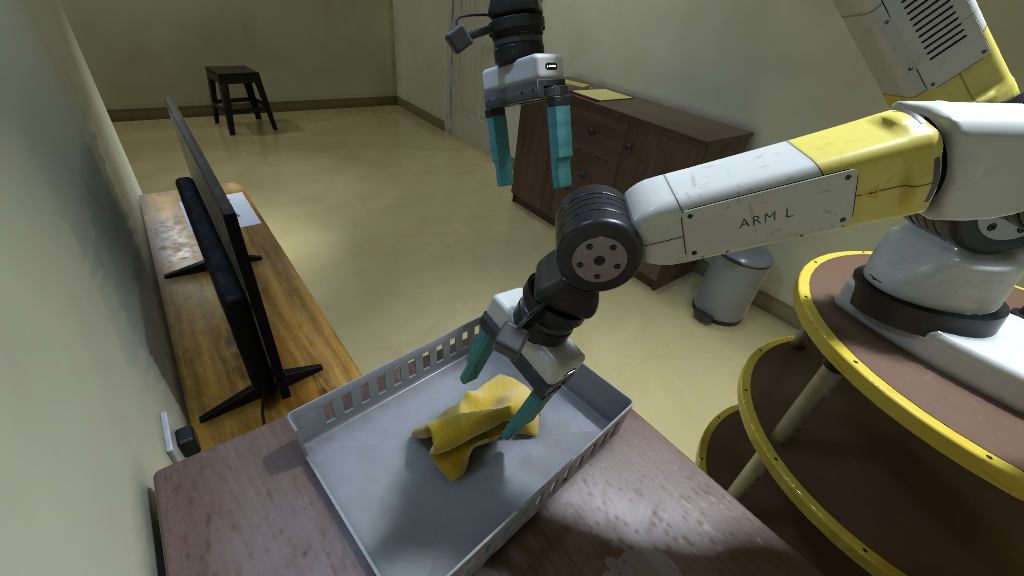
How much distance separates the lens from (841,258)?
0.796 m

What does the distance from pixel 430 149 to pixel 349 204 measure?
49.07 inches

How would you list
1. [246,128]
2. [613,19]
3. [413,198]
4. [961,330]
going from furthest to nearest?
[246,128] > [413,198] > [613,19] > [961,330]

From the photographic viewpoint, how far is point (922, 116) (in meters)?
0.295

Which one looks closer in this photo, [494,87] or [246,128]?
[494,87]

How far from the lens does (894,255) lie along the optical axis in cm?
59.6

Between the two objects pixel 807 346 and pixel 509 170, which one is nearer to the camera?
pixel 509 170

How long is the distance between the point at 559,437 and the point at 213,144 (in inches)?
149.93

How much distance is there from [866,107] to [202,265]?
8.036 feet

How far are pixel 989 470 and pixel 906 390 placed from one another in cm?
10.1

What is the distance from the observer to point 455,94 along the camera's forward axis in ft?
12.666

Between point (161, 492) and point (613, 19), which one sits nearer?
point (161, 492)

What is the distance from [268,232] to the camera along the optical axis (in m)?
1.486

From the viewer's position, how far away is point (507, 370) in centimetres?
65.6

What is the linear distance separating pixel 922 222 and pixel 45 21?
1.808 meters

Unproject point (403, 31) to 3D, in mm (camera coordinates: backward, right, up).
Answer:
(-4211, -1083, 2560)

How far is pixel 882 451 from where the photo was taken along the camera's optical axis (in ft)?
2.365

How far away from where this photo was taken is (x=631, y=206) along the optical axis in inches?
13.82

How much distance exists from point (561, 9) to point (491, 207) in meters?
1.308

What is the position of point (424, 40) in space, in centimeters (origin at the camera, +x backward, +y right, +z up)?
(-396.7, -82.3, 232.7)

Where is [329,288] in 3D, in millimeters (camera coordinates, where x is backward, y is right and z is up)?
(-1984, -858, -2)

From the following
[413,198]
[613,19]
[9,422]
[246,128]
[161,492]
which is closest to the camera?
[9,422]

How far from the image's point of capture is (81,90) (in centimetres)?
118.1
